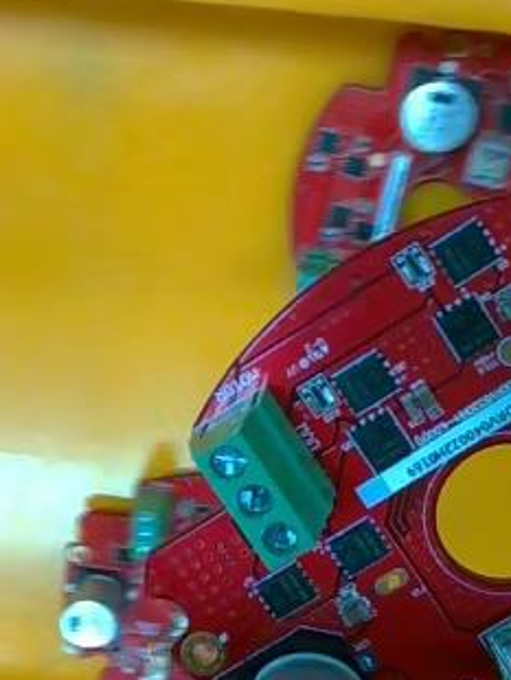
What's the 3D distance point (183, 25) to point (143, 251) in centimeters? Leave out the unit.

6.0

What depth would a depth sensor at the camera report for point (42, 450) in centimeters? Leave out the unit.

26.4

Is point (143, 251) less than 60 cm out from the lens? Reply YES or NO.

YES.

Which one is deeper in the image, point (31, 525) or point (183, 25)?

point (31, 525)

